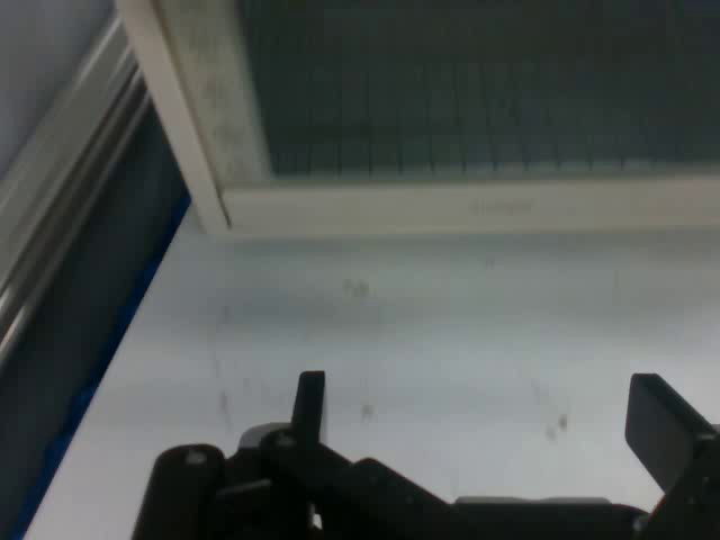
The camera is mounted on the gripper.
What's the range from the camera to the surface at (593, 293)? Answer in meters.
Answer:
Approximately 0.515 m.
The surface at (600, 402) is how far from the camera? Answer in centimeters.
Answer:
Approximately 47.1 cm.
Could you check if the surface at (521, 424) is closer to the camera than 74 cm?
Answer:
Yes.
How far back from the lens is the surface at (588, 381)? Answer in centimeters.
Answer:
Approximately 47.9 cm.
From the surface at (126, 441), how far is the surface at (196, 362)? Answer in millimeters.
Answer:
Approximately 71 mm.
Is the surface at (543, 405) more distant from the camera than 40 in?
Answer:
No.
